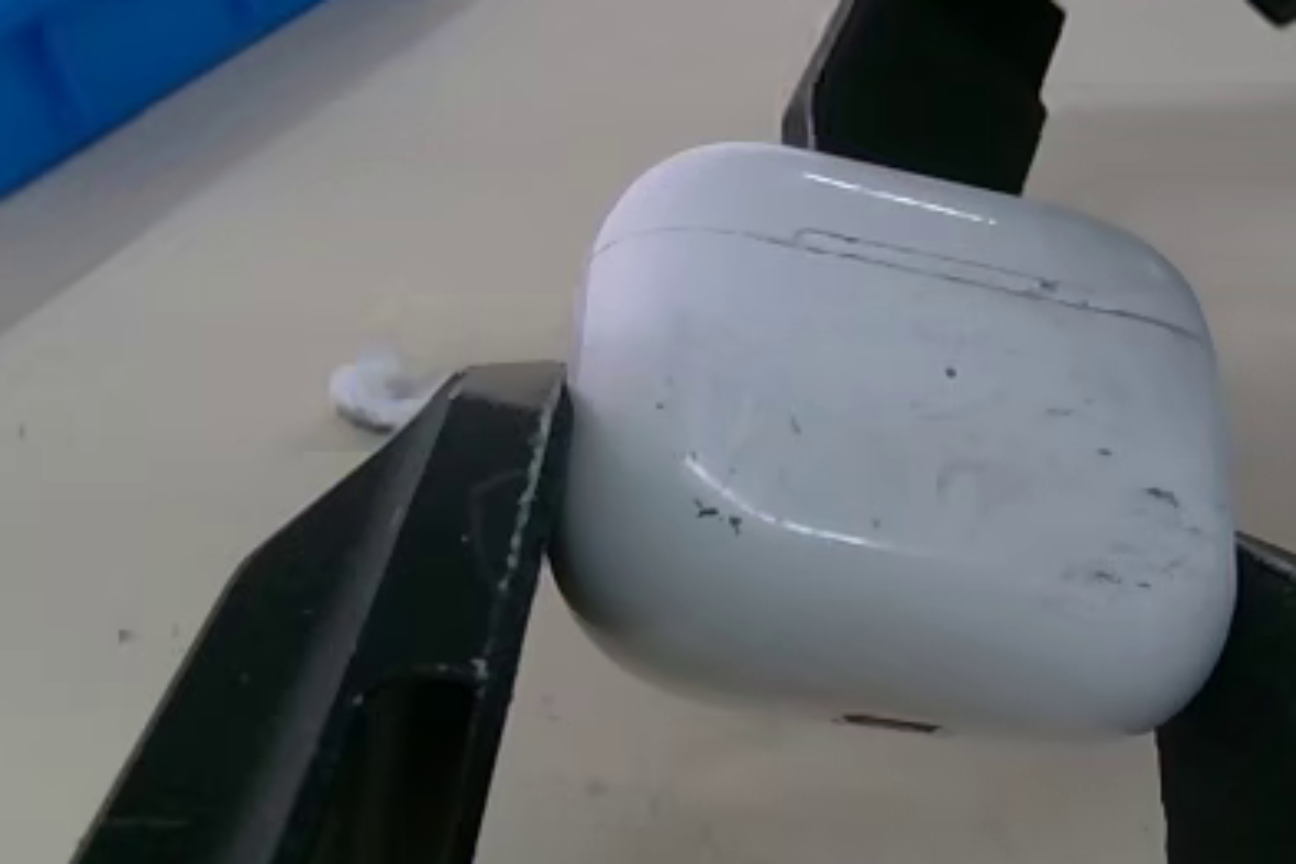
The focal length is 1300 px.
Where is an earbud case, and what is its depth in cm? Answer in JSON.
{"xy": [878, 436], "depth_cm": 8.6}
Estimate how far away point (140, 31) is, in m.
0.507
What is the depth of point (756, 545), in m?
0.081
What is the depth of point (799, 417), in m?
0.085
